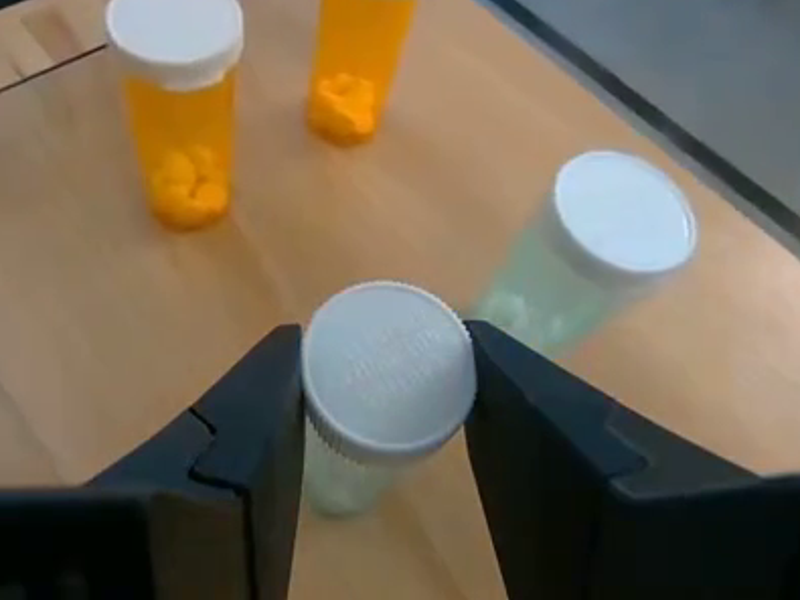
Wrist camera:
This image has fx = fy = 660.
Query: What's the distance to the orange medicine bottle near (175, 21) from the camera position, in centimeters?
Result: 12.8
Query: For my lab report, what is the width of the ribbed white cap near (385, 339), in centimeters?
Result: 2.4
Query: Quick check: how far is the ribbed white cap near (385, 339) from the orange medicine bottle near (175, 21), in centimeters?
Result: 7.6
